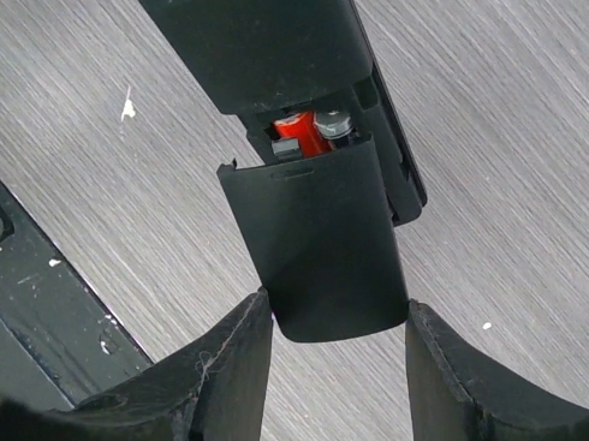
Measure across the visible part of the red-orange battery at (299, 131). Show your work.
Real span ≈ 1.1 cm
Endpoints: (292, 117), (313, 156)
Span in the image = sqrt((313 - 292)^2 + (156 - 117)^2) = 44 px
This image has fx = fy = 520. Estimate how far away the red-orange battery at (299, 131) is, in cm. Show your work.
Depth = focal length * real span / span in the image = 520 * 1.1 / 44 = 13.0 cm
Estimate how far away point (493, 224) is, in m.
0.338
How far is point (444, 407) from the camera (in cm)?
9.0
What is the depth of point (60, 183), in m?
0.349
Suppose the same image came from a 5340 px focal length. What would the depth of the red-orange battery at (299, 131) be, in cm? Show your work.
Depth = focal length * real span / span in the image = 5340 * 1.1 / 44 = 133.5 cm
